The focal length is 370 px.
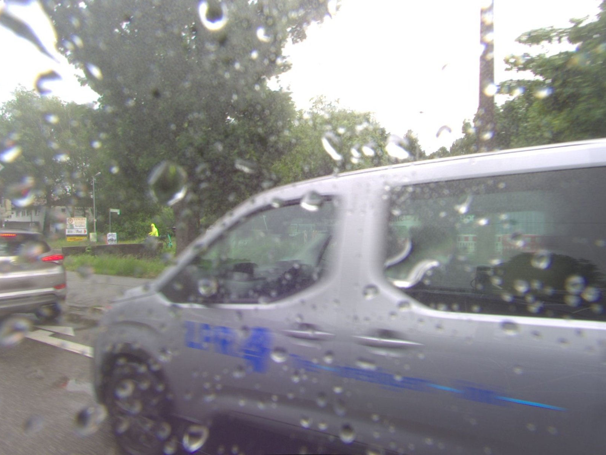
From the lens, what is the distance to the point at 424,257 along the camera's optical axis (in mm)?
1487

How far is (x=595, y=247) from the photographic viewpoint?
1.22 m

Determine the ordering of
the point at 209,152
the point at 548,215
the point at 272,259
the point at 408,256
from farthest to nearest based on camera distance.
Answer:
the point at 209,152
the point at 272,259
the point at 408,256
the point at 548,215

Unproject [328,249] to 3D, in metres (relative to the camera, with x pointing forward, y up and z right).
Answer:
(1.92, -0.11, 0.13)

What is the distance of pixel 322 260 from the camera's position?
1.78m

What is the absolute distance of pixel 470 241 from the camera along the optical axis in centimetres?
137

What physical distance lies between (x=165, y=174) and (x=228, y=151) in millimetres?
2418

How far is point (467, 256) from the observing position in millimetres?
1376

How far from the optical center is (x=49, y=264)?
621 cm

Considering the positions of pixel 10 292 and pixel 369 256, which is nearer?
pixel 369 256

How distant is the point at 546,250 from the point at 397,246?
530mm

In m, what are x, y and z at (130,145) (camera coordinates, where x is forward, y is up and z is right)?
(11.21, 2.35, -5.15)

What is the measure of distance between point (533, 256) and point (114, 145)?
12.0 meters

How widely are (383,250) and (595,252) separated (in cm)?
73

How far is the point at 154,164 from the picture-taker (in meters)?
10.3

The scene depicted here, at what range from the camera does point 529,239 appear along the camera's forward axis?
4.70 ft

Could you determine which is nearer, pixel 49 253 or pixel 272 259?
pixel 272 259

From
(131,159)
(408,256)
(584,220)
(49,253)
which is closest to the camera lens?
(584,220)

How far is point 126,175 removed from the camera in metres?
11.9

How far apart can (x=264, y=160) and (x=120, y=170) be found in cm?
479

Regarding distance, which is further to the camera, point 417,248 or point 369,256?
point 369,256

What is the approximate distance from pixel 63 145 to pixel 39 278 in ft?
162

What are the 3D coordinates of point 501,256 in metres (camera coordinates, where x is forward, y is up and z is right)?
(1.36, -0.10, 0.73)
